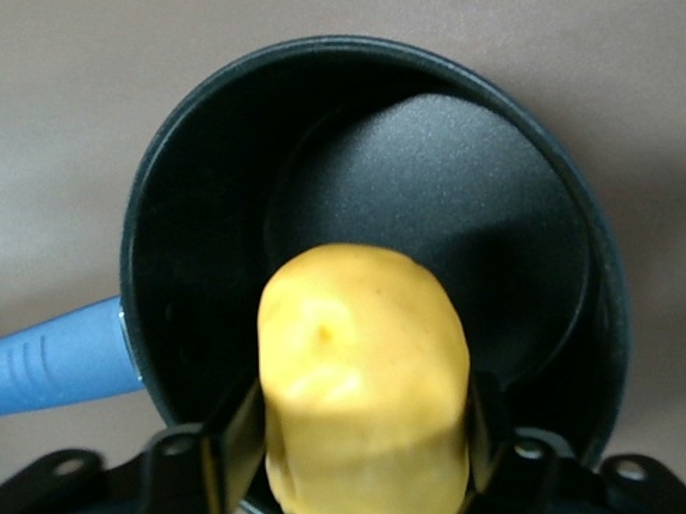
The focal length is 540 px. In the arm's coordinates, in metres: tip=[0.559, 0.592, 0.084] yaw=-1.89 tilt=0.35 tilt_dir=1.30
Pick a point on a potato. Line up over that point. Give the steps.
Potato: pixel (363, 385)
Spot straight below the gripper: (371, 396)
Gap right in the picture ~ 0.010 m
Gap up in the picture ~ 0.018 m
Picture right, in the arm's axes = (cos(yaw), sin(yaw)) = (cos(-1.89), sin(-1.89)) = (-0.314, -0.949)
Picture up, in the arm's axes = (-sin(yaw), cos(yaw)) = (0.949, -0.314)
Move = gap right * picture right + gap up * picture up = 0.010 * (-0.314, -0.949) + 0.018 * (0.949, -0.314) = (0.014, -0.015) m
New position = tip + move = (0.559, 0.592) + (0.014, -0.015) = (0.573, 0.577) m
Distance to move = sqrt(0.014**2 + (-0.015)**2) = 0.021 m
Already lined up (within 0.02 m)? 0.021 >= 0.02, so no
